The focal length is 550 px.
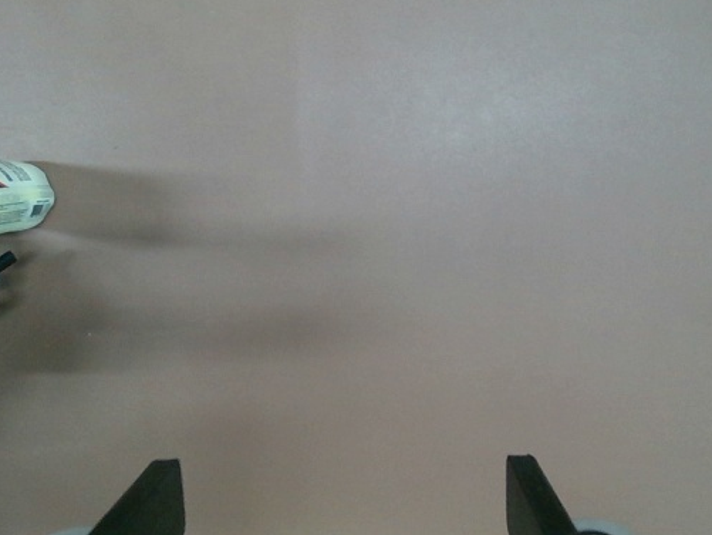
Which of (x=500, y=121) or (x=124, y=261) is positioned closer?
(x=500, y=121)

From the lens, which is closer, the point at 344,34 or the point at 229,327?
the point at 344,34

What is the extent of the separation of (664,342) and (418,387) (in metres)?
0.289

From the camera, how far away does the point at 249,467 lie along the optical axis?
26.16 inches

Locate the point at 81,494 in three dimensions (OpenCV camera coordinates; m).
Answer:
(-0.332, 0.275, 0.678)

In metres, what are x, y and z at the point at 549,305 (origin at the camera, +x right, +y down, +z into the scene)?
(0.219, 0.043, 0.612)

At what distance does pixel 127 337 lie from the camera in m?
0.637

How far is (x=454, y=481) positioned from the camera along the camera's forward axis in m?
0.659

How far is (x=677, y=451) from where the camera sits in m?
0.641

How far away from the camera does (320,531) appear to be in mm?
679

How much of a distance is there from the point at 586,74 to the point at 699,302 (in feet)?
0.944

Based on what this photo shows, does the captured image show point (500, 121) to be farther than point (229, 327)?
No

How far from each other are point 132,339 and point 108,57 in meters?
0.305

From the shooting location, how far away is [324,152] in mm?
588

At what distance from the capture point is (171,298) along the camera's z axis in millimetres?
626

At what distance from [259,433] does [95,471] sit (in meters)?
0.205

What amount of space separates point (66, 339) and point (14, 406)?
107 mm

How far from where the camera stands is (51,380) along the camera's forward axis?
65.0cm

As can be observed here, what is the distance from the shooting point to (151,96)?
0.583m

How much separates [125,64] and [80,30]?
0.055 metres

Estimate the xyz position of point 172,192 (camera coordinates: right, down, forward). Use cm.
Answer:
(-19.8, -8.1, 60.2)
